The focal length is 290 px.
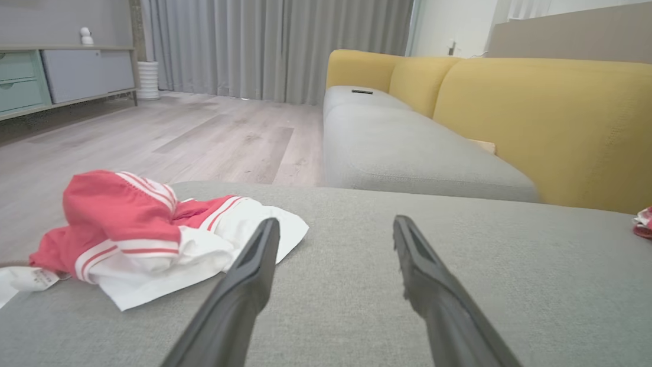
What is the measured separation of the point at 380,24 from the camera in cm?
353.2

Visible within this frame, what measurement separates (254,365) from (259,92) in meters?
3.897

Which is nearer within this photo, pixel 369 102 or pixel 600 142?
pixel 600 142

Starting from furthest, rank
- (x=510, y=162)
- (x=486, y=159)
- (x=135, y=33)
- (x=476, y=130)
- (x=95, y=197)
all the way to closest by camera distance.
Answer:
(x=135, y=33) > (x=476, y=130) > (x=510, y=162) > (x=486, y=159) > (x=95, y=197)

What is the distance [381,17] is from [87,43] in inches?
117.50

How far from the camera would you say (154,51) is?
3.522 m

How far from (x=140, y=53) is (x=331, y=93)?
2.085m

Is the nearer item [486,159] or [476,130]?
[486,159]

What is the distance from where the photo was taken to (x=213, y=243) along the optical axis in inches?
11.13

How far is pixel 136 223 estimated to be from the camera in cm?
25.6

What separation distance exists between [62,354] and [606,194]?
3.424ft

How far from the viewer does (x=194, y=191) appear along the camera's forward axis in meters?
0.483

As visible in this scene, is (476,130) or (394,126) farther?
(476,130)

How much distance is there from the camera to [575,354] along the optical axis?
229mm

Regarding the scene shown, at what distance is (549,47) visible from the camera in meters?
1.266

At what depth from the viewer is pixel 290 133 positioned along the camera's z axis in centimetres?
238.5

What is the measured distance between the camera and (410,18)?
3.514 m

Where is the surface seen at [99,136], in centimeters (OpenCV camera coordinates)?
(-144.0, -30.1, 185.1)

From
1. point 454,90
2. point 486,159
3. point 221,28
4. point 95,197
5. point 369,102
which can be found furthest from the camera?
point 221,28

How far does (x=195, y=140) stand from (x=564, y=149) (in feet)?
6.336

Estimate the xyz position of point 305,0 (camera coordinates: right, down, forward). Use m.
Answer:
(-0.240, -2.109, 3.413)

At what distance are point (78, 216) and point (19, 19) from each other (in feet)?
8.944

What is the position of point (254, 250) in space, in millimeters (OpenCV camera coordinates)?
(-22, 21, 88)
